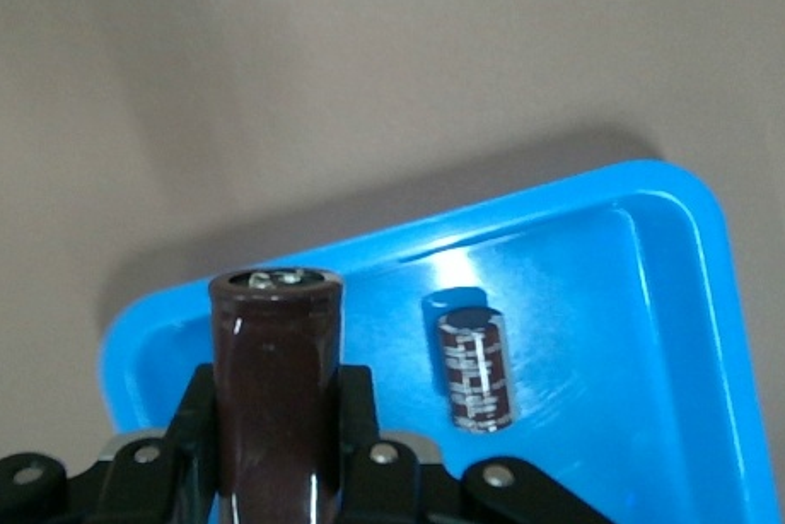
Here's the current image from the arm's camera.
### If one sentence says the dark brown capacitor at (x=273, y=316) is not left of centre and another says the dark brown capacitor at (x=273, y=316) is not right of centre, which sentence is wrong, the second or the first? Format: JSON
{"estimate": "the first"}

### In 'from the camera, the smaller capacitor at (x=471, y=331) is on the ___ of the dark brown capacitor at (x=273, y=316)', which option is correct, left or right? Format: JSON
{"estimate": "right"}

